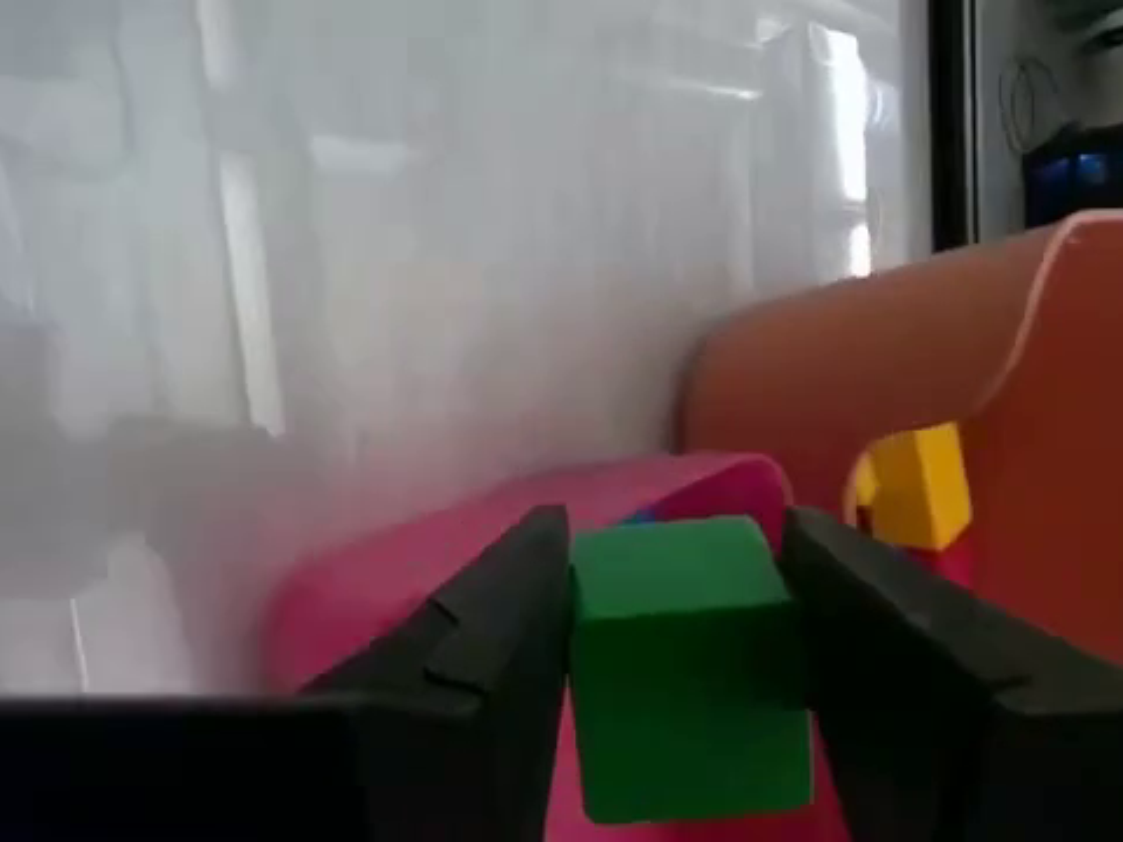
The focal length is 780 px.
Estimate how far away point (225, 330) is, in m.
0.180
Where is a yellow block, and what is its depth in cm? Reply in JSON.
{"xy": [918, 513], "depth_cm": 30.0}
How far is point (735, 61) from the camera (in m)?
0.290
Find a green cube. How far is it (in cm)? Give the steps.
Position in the image: (684, 658)
Endpoints: (571, 681), (801, 659)
Size in the image = sqrt((801 - 571)**2 + (681 - 659)**2) = 231 px
True size ~ 2.7 cm
Depth = focal length * true size / size in the image = 780 * 2.7 / 231 = 9.1 cm
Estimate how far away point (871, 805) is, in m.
0.080
